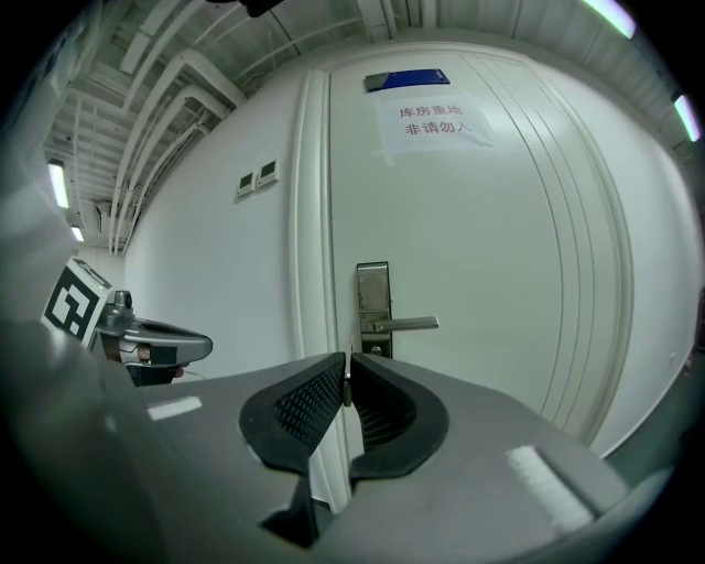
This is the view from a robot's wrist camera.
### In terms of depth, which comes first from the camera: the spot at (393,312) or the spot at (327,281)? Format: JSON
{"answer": "spot at (393,312)"}

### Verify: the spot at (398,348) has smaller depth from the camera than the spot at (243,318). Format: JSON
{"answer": true}

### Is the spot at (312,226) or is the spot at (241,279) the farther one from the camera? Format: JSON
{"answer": "spot at (241,279)"}

